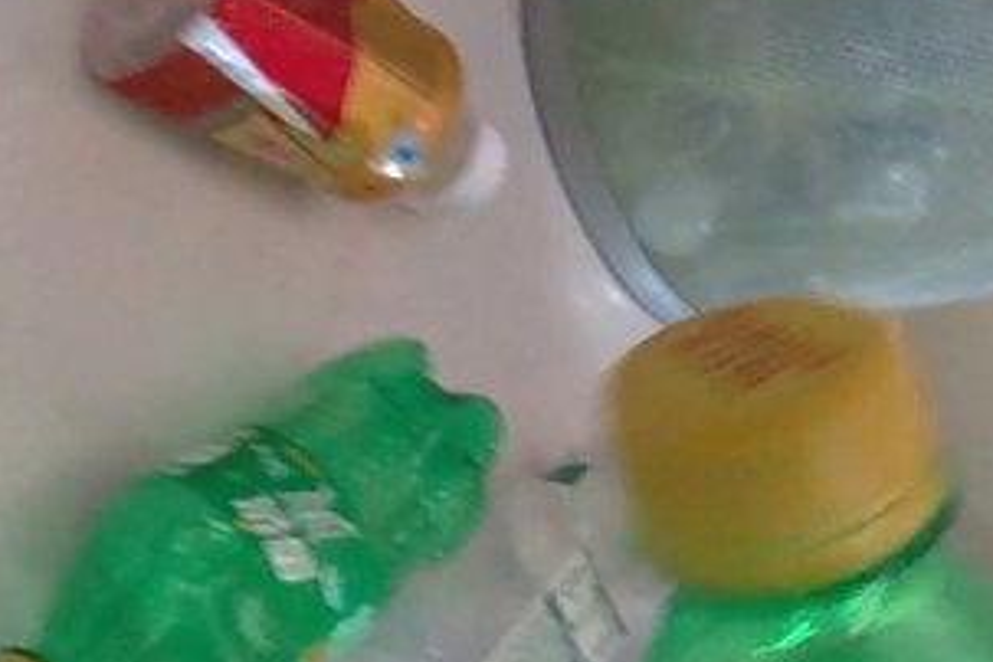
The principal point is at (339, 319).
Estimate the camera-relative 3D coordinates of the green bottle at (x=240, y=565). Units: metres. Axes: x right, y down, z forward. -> (-0.021, 0.052, 0.273)
